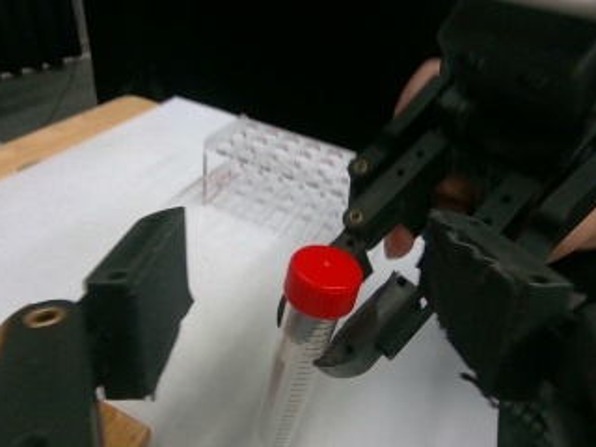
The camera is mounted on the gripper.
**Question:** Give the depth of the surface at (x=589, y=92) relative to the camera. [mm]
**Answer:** The z-distance from the camera to the surface at (x=589, y=92) is 127 mm.

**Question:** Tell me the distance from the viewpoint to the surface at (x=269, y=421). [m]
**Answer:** The camera is separated from the surface at (x=269, y=421) by 0.143 m.

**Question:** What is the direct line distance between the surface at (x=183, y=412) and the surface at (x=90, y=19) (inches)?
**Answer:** As the crow flies, the surface at (x=183, y=412) to the surface at (x=90, y=19) is 56.6 in.

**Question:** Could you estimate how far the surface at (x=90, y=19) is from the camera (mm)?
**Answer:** In this image, the depth of the surface at (x=90, y=19) is roughly 1277 mm.

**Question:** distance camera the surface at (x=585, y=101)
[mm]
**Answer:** The surface at (x=585, y=101) has a depth from the camera of 130 mm.

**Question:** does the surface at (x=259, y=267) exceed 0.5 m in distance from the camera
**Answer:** nope

